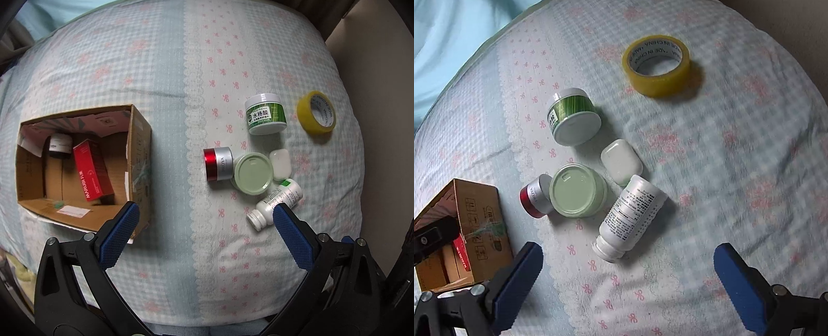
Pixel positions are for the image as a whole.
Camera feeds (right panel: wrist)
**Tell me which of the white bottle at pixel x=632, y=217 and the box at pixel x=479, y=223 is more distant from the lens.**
the box

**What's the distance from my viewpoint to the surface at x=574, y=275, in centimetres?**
26.7 cm

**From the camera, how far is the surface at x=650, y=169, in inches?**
10.7 in

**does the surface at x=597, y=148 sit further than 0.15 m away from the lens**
yes

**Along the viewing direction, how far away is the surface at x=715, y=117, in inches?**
10.0 in

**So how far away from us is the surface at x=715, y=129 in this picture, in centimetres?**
25.2 cm

